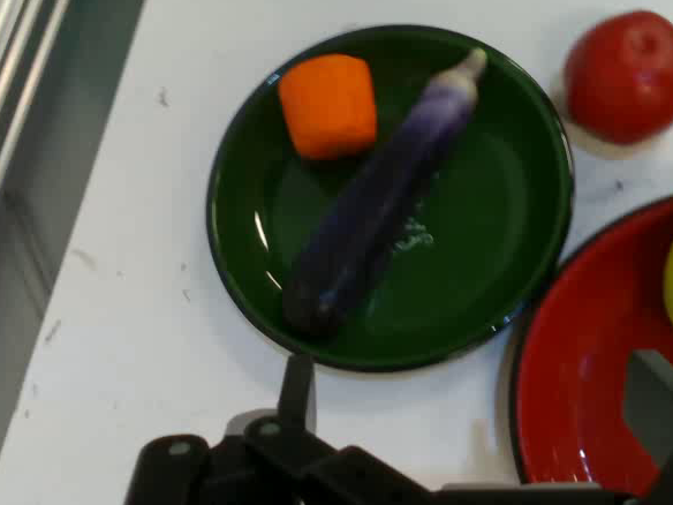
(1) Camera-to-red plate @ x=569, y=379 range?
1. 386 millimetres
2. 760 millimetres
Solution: 1.
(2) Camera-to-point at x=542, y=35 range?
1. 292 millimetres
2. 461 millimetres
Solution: 2.
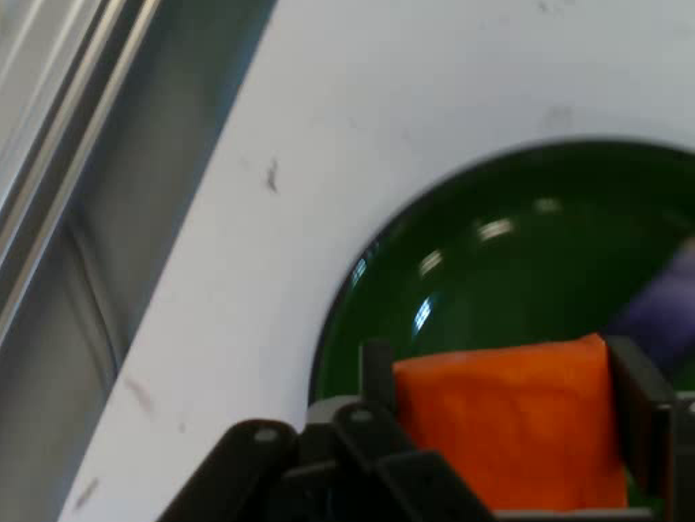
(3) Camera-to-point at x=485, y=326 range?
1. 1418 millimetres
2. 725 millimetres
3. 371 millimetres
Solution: 3.
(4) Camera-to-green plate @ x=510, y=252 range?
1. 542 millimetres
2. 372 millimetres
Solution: 2.
